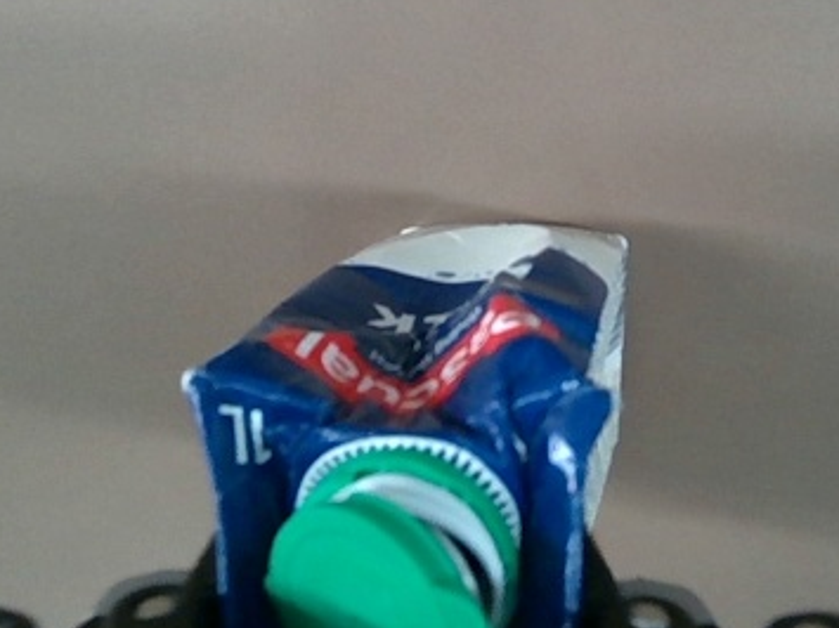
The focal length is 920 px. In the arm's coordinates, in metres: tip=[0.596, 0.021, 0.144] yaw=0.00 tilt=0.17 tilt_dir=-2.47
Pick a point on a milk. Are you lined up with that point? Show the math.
Milk: at (424, 367)
Spot straight below the gripper: (416, 536)
Gap right in the image: about 0.007 m
Gap up in the image: about 0.042 m
Image right, in the arm's axes = (cos(yaw), sin(yaw)) = (cos(0.00), sin(0.00)) = (1.000, 0.000)
Image up, in the arm's axes = (-sin(yaw), cos(yaw)) = (0.000, 1.000)
Move = gap right * image right + gap up * image up = 0.007 * (1.000, 0.000) + 0.042 * (0.000, 1.000) = (0.007, 0.042) m
New position = tip + move = (0.596, 0.021) + (0.007, 0.042) = (0.603, 0.063) m
Distance to move = sqrt(0.007^2 + 0.042^2) = 0.043 m
Lined up (within 0.02 m)? 0.043 >= 0.02, so no
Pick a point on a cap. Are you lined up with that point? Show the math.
Cap: at (388, 615)
Spot straight below the gripper: (416, 536)
Gap right in the image: about 0.008 m, ignoring height (the point only appears left of the landing spot because of the viewpoint)
Gap up in the image: about 0.024 m, ignoring height (the point only appears below the landing spot because of the viewpoint)
Image right, in the arm's axes = (cos(yaw), sin(yaw)) = (cos(0.00), sin(0.00)) = (1.000, 0.000)
Image up, in the arm's axes = (-sin(yaw), cos(yaw)) = (0.000, 1.000)
Move = gap right * image right + gap up * image up = 0.008 * (1.000, 0.000) + 0.024 * (0.000, 1.000) = (0.008, 0.024) m
New position = tip + move = (0.596, 0.021) + (0.008, 0.024) = (0.604, 0.045) m
Distance to move = sqrt(0.008^2 + 0.024^2) = 0.025 m
Lined up (within 0.02 m)? 0.025 >= 0.02, so no
